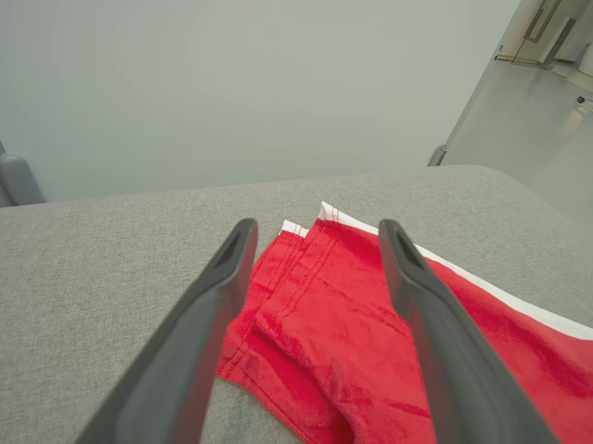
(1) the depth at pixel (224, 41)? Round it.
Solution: roughly 46 cm
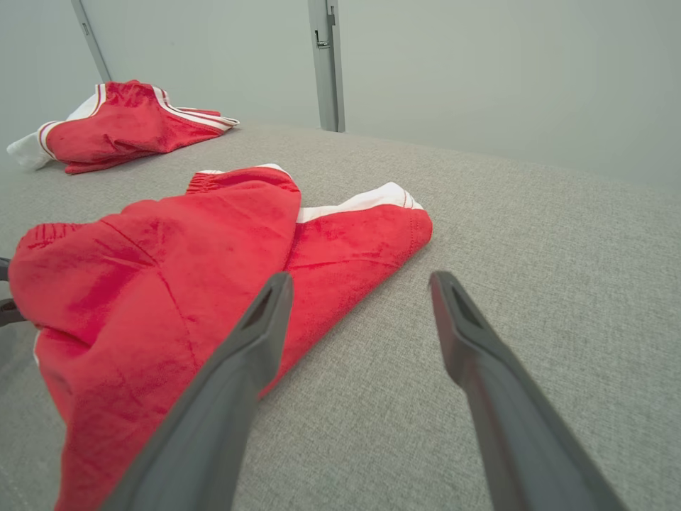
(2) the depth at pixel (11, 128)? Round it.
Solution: roughly 108 cm
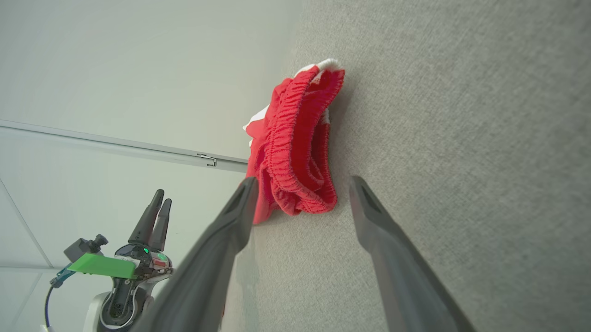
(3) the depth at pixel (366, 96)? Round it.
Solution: roughly 15 cm
